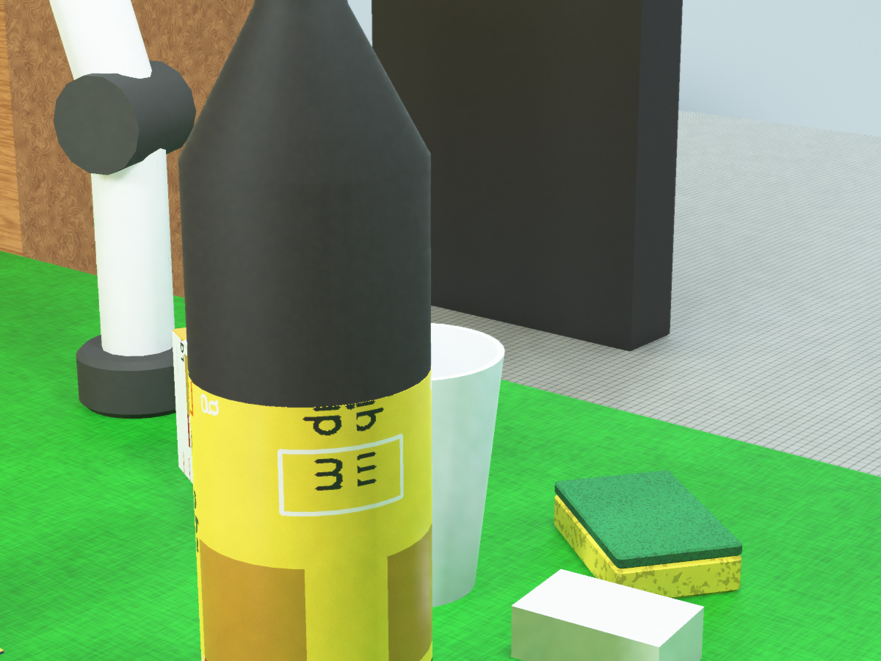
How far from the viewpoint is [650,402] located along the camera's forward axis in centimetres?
311.1

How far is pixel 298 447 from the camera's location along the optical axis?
599 millimetres

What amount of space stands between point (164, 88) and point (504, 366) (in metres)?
2.33

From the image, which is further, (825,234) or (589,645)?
(825,234)

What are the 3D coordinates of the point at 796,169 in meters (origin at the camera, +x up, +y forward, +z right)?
(0.457, 4.973, 1.010)

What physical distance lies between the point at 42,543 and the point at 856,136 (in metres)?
4.86

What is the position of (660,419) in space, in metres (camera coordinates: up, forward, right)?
(-0.153, 3.029, 0.380)

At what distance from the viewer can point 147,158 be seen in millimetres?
1003

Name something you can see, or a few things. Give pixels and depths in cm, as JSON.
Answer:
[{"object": "sponge", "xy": [647, 535], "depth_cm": 81.2}]

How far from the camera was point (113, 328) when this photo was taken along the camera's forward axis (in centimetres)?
103.1

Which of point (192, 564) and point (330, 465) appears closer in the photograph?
point (330, 465)

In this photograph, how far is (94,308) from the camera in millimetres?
1250

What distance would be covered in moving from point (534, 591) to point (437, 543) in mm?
53

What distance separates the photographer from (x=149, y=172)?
100.6 centimetres

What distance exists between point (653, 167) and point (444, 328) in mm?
2545

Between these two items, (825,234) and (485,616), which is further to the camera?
(825,234)

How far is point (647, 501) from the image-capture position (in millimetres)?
850

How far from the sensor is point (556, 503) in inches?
34.37
